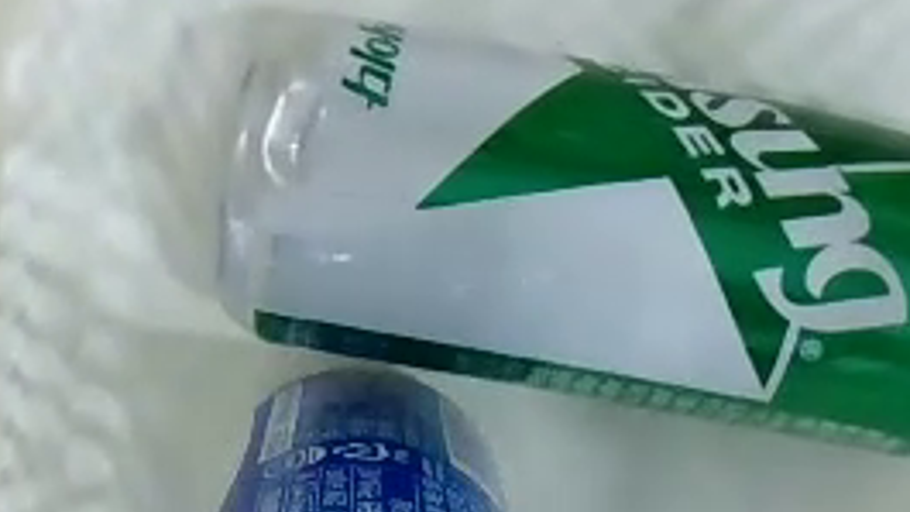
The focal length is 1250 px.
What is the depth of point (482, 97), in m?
0.173
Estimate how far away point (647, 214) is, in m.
0.170
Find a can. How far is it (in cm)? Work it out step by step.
Position in the image: (448, 204)
Edge pixels: (621, 400), (678, 82)
Apparent size = sqrt((678 - 621)**2 + (400 - 82)**2) = 323 px
Actual size ~ 4.8 cm
Distance = focal length * actual size / apparent size = 1250 * 4.8 / 323 = 18.6 cm
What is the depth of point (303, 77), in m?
0.176
